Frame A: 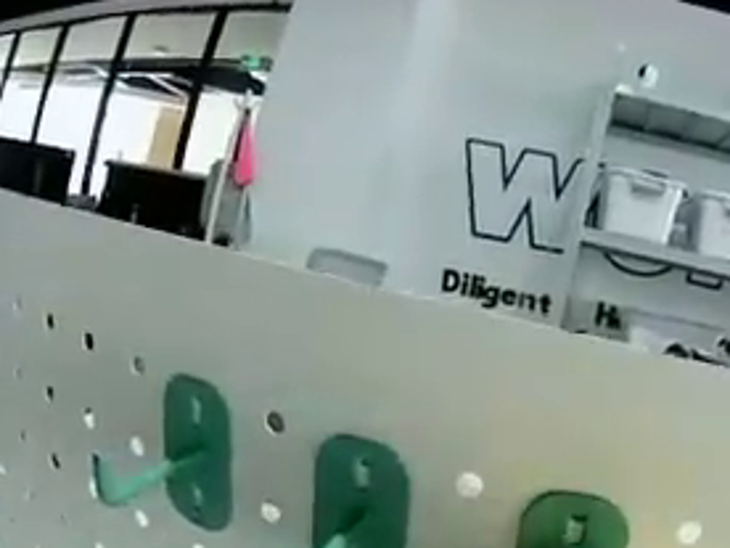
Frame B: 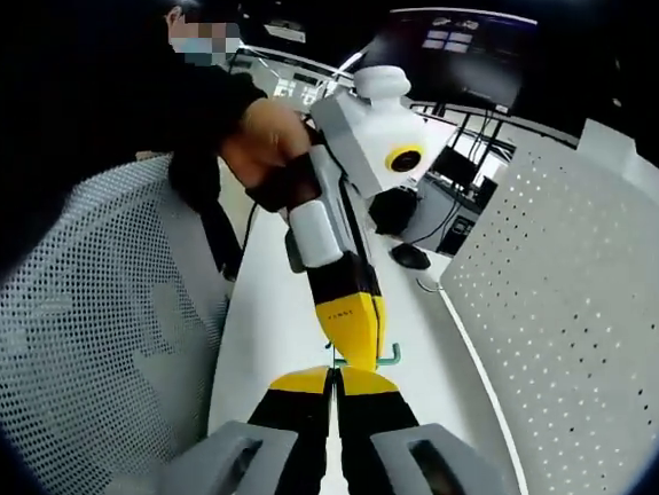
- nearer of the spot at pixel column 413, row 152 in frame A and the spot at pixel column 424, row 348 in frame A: spot at pixel column 424, row 348 in frame A
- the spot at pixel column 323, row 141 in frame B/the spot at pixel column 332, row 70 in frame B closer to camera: spot at pixel column 323, row 141 in frame B
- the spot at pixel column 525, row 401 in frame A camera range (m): 0.1
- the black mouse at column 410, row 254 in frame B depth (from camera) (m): 0.5
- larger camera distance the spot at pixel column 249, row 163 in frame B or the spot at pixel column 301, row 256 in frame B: spot at pixel column 249, row 163 in frame B
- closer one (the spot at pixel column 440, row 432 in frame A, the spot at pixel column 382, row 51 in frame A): spot at pixel column 440, row 432 in frame A
